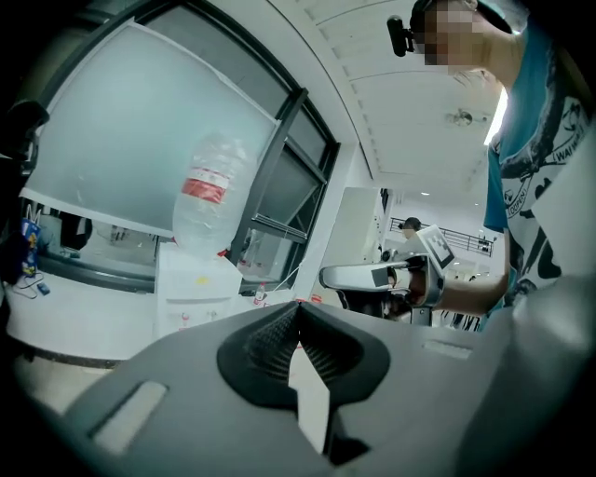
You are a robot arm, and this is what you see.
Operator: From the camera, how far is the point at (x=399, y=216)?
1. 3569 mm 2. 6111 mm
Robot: 2
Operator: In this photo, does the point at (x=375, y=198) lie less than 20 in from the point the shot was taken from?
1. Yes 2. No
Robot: 2
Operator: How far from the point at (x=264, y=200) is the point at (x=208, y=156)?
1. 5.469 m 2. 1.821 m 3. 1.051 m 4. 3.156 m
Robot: 3
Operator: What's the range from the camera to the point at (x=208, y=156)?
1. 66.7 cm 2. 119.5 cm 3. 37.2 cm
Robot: 3
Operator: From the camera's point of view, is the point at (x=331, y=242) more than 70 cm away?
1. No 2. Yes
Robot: 2
